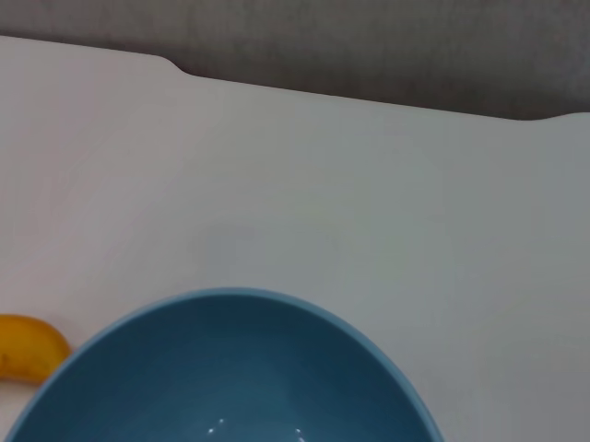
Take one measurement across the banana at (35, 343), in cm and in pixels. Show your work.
Real span: about 3.8 cm
Endpoints: (35, 319), (35, 382)
Span in pixels = 382 - 319 = 63 px
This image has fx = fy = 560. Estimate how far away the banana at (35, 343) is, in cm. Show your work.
Distance from the camera = focal length * real span / span in pixels = 560 * 3.8 / 63 = 33.8 cm
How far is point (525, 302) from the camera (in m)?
0.340
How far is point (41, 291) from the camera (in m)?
0.382
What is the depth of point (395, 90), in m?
0.521
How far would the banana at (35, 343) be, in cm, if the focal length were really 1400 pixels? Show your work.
Distance from the camera = focal length * real span / span in pixels = 1400 * 3.8 / 63 = 84.4 cm
